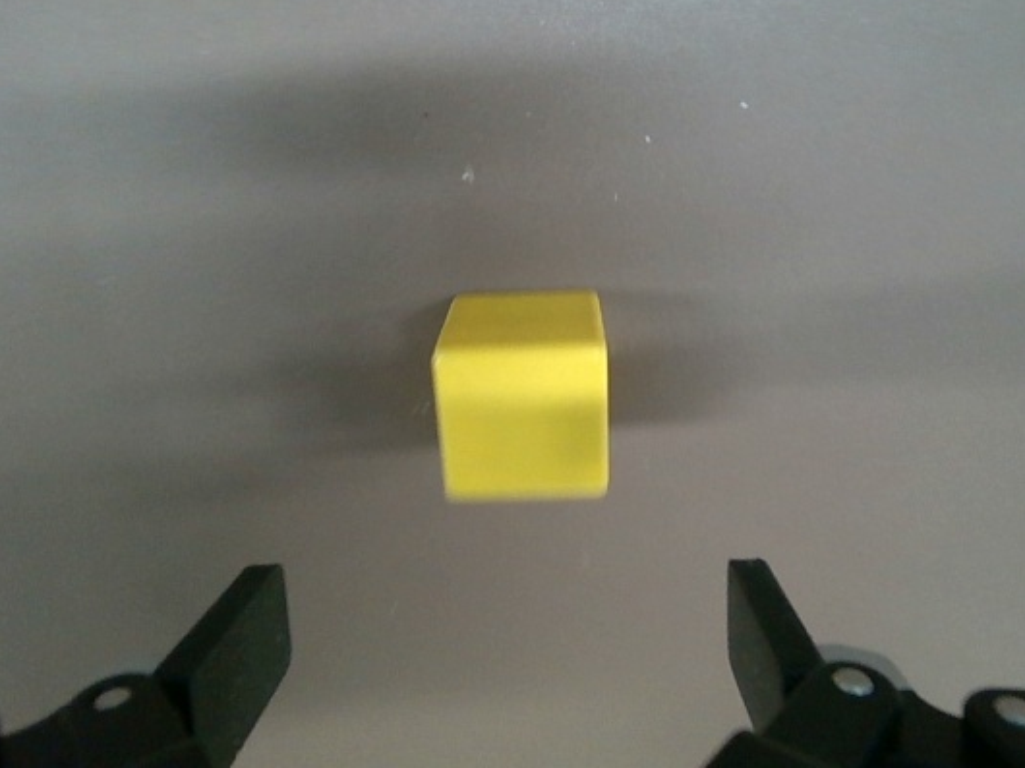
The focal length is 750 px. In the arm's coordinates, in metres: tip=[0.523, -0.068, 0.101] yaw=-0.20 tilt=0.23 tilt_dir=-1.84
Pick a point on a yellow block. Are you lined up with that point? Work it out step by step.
Yellow block: pixel (521, 360)
Going straight down, the gripper lands at: (521, 441)
Gap right in the image ≈ 0.000 m
Gap up in the image ≈ 0.025 m
Image right, in the arm's axes = (cos(yaw), sin(yaw)) = (cos(-0.20), sin(-0.20)) = (0.980, -0.199)
Image up, in the arm's axes = (-sin(yaw), cos(yaw)) = (0.199, 0.980)
Move = gap right * image right + gap up * image up = 0.000 * (0.980, -0.199) + 0.025 * (0.199, 0.980) = (0.005, 0.025) m
Target = tip + move = (0.523, -0.068) + (0.005, 0.025) = (0.528, -0.043) m
Distance to move = sqrt(0.005^2 + 0.025^2) = 0.025 m
Lined up (within 0.02 m)? 0.025 >= 0.02, so no
